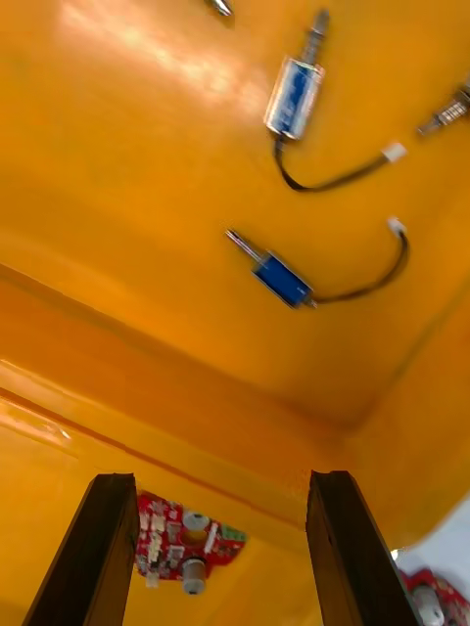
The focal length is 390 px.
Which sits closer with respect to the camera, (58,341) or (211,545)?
(58,341)

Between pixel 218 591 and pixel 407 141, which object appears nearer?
pixel 407 141

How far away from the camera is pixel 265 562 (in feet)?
0.870

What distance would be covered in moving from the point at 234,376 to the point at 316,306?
64 mm

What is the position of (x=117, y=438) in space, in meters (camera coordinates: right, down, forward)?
(-0.048, 0.060, 0.171)

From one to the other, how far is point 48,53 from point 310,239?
0.510ft

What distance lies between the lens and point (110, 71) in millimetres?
181

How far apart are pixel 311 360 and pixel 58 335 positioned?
0.455ft

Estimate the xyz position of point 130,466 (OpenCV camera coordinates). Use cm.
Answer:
(-4.4, 7.5, 17.6)

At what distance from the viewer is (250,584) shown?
271 mm

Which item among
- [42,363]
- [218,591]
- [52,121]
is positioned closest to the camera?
[42,363]

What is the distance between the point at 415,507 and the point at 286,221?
148 millimetres

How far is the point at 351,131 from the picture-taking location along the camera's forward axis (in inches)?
7.22

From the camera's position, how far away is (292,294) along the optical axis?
19.6 centimetres

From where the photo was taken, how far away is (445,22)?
0.167 m

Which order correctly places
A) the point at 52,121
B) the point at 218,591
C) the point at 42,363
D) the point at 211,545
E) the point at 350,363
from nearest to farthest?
the point at 42,363 < the point at 52,121 < the point at 350,363 < the point at 211,545 < the point at 218,591

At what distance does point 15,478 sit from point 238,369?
178 millimetres

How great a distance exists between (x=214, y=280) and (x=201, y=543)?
0.616 feet

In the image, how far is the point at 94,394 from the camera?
0.554 feet

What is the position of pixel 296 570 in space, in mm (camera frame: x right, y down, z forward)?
(42, 160, 228)

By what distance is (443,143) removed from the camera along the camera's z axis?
0.183 m

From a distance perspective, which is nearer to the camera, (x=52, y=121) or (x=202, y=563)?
(x=52, y=121)

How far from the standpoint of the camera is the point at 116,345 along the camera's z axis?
0.680 ft
